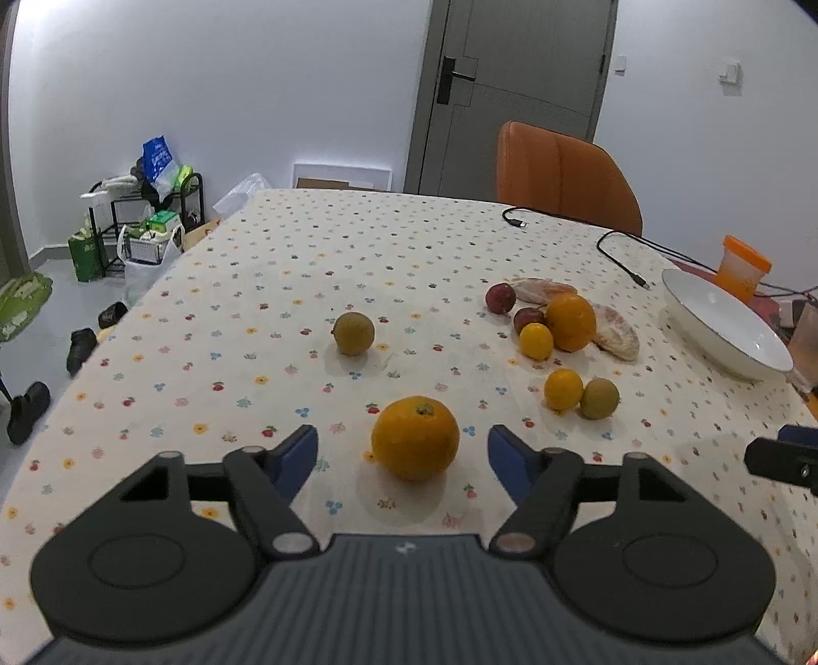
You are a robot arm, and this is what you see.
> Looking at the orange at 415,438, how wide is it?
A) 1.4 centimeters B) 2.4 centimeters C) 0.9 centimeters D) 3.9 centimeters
D)
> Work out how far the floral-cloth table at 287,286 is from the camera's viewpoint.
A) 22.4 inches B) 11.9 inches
B)
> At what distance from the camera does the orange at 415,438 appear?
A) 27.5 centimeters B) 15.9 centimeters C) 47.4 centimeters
B)
